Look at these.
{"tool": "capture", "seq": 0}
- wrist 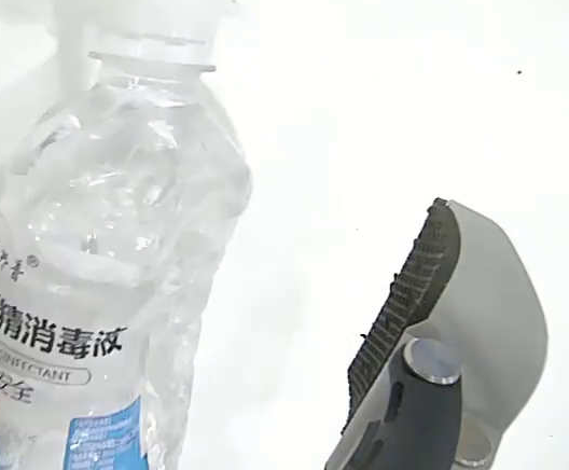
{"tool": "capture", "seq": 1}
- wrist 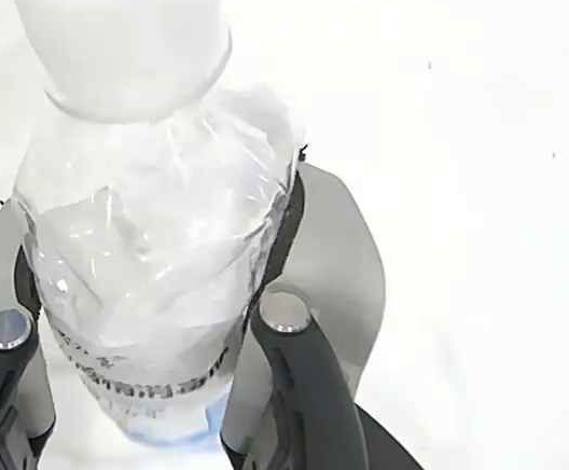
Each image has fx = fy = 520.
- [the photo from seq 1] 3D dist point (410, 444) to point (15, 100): 0.232 m
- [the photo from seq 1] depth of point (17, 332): 0.079 m
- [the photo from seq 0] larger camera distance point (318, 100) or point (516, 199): point (516, 199)
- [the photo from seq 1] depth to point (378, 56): 0.225 m
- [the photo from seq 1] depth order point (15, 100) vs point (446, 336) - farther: point (446, 336)
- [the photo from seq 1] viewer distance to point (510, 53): 0.235 m
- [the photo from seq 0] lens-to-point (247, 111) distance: 0.168 m
